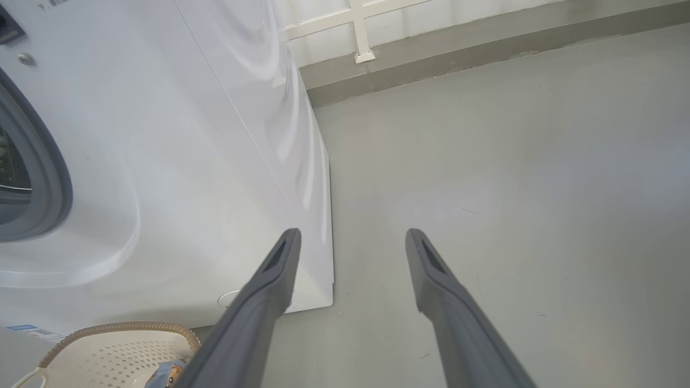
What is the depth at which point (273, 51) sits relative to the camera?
1.183 feet

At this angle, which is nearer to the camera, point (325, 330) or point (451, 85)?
point (325, 330)

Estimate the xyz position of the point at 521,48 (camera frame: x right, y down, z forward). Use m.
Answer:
(0.570, -0.486, 0.828)

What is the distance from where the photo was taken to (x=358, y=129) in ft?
2.52

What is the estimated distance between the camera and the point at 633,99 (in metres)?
0.59

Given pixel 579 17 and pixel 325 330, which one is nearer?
pixel 325 330

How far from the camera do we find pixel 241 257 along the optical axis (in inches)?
11.15

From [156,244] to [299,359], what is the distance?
0.864 feet

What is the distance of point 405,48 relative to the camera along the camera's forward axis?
0.90 metres

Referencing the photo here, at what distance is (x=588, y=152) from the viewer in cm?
51.6

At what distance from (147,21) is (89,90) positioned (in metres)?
0.06

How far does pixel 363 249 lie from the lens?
495 mm

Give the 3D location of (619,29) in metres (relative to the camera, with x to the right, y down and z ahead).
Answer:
(0.895, -0.553, 0.791)

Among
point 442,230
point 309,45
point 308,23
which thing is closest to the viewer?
point 442,230

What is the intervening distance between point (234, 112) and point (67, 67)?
0.328 feet

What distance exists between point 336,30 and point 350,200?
627 mm

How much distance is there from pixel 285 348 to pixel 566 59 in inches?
43.00

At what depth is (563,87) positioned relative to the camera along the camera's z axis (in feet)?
2.26

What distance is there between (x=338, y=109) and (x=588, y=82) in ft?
2.32

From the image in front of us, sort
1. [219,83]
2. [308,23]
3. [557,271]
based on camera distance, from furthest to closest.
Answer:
[308,23], [557,271], [219,83]

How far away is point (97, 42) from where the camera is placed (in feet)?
0.44

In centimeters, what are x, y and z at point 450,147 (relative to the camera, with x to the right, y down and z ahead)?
(25.4, -12.1, 63.1)

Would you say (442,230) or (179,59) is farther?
(442,230)
